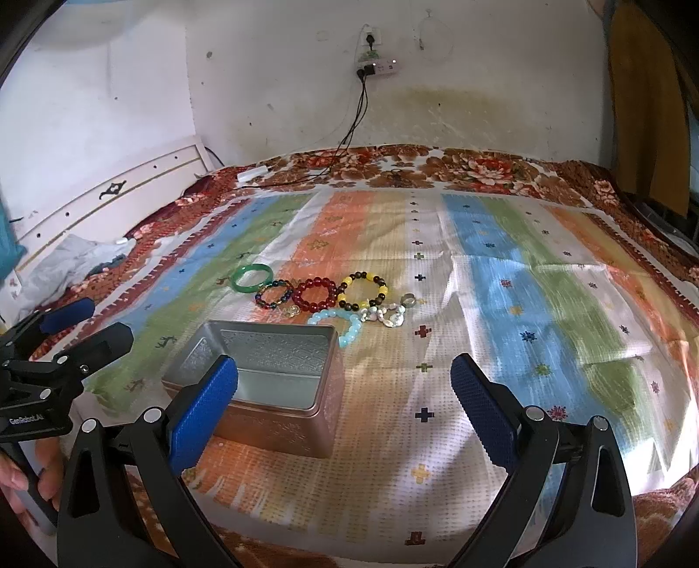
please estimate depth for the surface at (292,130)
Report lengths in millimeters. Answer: It's about 1094 mm away.
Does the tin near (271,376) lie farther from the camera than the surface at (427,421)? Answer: Yes.
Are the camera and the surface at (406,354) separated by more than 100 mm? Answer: Yes.
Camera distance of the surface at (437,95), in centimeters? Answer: 87.2 cm, roughly.
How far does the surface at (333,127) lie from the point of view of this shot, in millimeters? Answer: I'd say 1055 mm.
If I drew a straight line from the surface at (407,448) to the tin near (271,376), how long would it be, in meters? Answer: Roughly 0.163 m.
